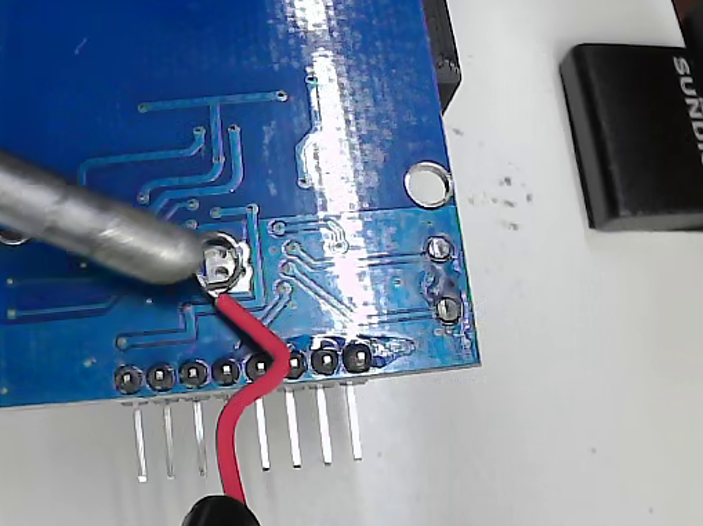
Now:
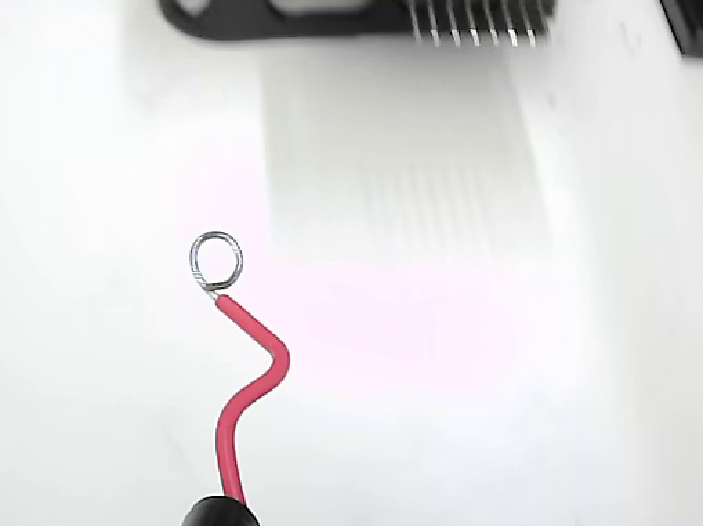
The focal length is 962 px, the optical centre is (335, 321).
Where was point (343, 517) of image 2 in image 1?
out of view
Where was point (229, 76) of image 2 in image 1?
out of view
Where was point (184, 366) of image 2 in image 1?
out of view
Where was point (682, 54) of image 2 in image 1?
[592, 218]
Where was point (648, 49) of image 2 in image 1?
[541, 206]
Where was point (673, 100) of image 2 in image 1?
[567, 301]
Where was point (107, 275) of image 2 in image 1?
out of view
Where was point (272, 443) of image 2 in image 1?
out of view
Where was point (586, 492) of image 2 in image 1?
out of view
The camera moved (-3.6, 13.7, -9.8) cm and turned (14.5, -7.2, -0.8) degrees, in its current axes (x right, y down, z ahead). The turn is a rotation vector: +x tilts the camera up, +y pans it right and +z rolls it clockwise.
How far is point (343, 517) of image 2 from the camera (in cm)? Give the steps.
In image 1: out of view, so can't triangulate
Depth ≈ 25.7 cm
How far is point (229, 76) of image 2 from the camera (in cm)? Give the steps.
In image 1: out of view, so can't triangulate
Depth ≈ 32.6 cm
